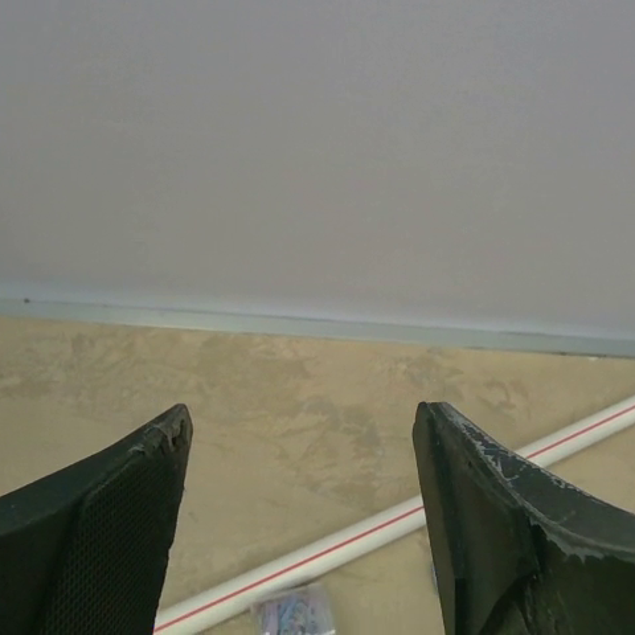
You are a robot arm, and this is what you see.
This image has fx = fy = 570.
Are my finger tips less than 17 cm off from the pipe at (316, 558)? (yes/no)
No.
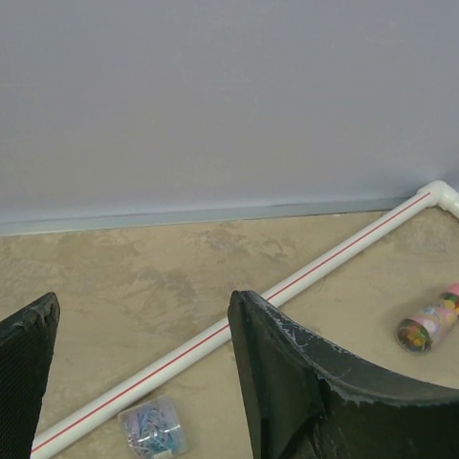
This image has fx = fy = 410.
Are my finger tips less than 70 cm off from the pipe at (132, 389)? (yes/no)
Yes.
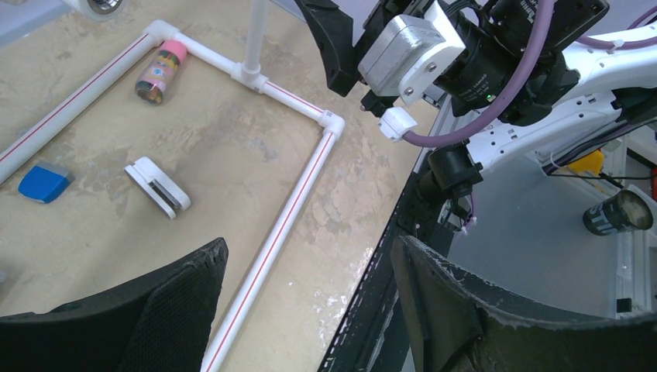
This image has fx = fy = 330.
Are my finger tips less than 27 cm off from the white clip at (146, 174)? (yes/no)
No.
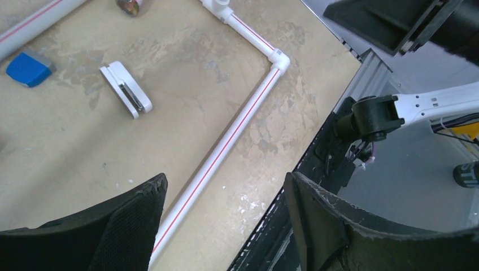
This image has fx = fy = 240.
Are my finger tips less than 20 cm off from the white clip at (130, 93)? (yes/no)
No.
